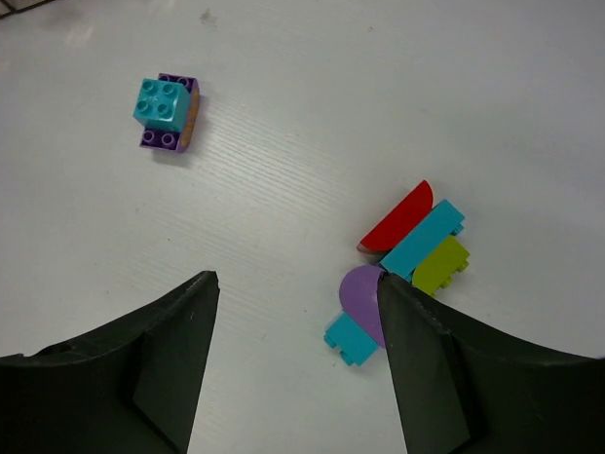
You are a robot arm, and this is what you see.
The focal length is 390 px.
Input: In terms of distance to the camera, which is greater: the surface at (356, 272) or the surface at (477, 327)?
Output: The surface at (356, 272).
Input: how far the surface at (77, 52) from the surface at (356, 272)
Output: 12in.
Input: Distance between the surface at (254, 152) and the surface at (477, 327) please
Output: 10in.
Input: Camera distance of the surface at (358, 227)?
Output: 11in.
